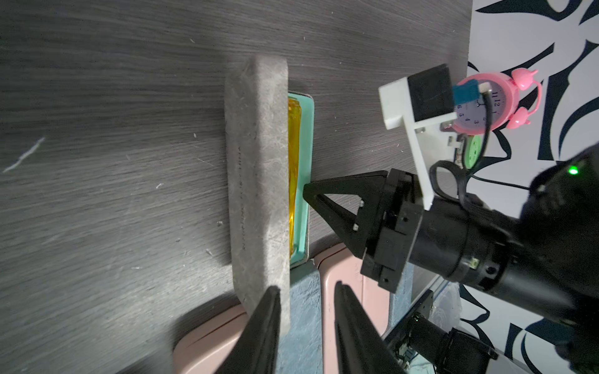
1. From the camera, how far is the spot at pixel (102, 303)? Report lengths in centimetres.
14
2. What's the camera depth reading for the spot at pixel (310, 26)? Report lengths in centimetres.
21
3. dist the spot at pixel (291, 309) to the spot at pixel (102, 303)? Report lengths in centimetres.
14
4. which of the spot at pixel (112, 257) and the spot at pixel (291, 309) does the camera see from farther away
spot at pixel (291, 309)
